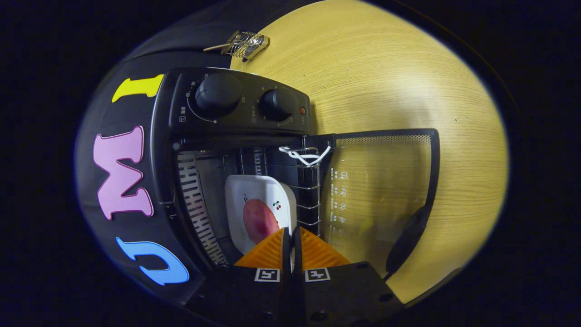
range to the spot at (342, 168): 18.3 cm
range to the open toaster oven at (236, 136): 11.2 cm
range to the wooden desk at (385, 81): 12.1 cm
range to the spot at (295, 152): 15.7 cm
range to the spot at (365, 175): 16.6 cm
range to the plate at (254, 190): 19.6 cm
